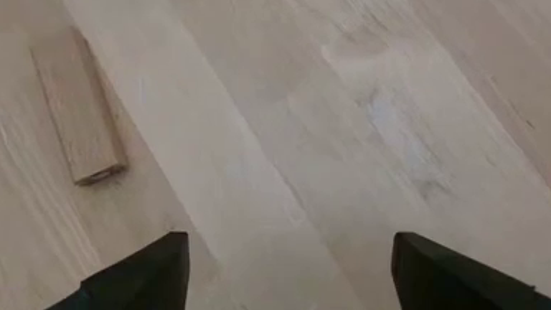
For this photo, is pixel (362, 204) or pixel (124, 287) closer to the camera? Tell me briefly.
Pixel (124, 287), I think.
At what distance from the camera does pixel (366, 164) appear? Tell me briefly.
It's roughly 0.210 meters from the lens.
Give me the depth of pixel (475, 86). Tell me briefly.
Roughly 0.211 meters from the viewpoint.
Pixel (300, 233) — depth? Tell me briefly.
Roughly 0.207 meters.
